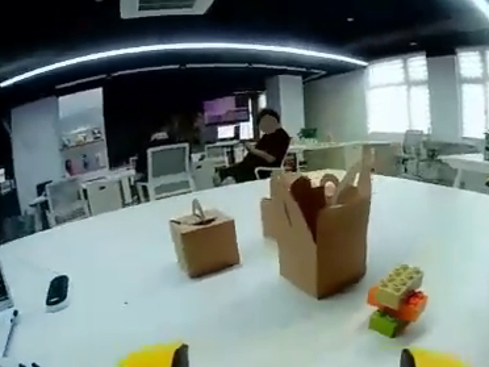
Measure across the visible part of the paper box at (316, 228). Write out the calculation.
Real size: about 12.9 cm
Opposite edges: (276, 234), (367, 222)
Size in the image = sqrt((367 - 276)^2 + (234 - 222)^2) = 92 px
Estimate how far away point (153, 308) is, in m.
0.355
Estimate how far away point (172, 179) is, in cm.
257.5
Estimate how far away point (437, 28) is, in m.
2.885
